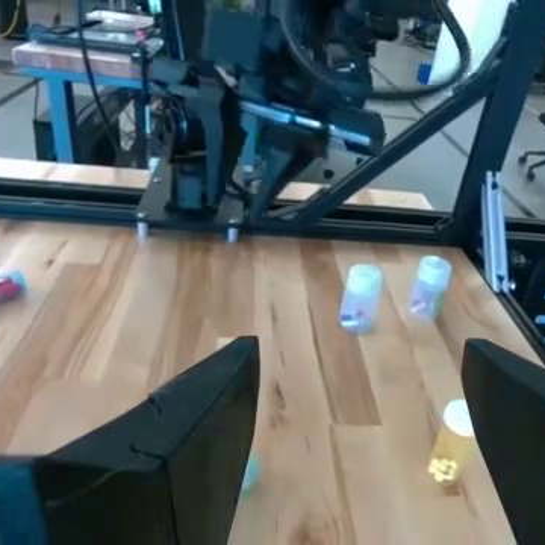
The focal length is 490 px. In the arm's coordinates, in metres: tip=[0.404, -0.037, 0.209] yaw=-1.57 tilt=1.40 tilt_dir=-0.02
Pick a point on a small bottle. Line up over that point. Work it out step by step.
Small bottle: at (364, 282)
Going straight down, the gripper lands: below the picture
Error right in the picture ≈ 0.046 m
Error up in the picture ≈ 0.311 m
Picture right, in the arm's axes = (cos(yaw), sin(yaw)) = (cos(-1.57), sin(-1.57)) = (0.001, -1.000)
Picture up, in the arm's axes = (-sin(yaw), cos(yaw)) = (1.000, 0.001)
Move = error right × picture right + error up × picture up = 0.046 × (0.001, -1.000) + 0.311 × (1.000, 0.001) = (0.311, -0.046) m
New position = tip + move = (0.404, -0.037) + (0.311, -0.046) = (0.715, -0.083) m
Length of the move = √(0.311² + (-0.046)²) = 0.314 m
Already lined up (within 0.02 m)? 0.314 ≥ 0.02, so no
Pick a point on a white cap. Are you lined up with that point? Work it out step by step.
White cap: at (435, 267)
Going straight down, the gripper lands: below the picture
Error right in the picture ≈ 0.120 m
Error up in the picture ≈ 0.349 m
Picture right, in the arm's axes = (cos(yaw), sin(yaw)) = (cos(-1.57), sin(-1.57)) = (0.001, -1.000)
Picture up, in the arm's axes = (-sin(yaw), cos(yaw)) = (1.000, 0.001)
Move = error right × picture right + error up × picture up = 0.120 × (0.001, -1.000) + 0.349 × (1.000, 0.001) = (0.349, -0.120) m
New position = tip + move = (0.404, -0.037) + (0.349, -0.120) = (0.753, -0.157) m
Length of the move = √(0.349² + (-0.120)²) = 0.369 m
Lined up (within 0.02 m)? 0.369 ≥ 0.02, so no
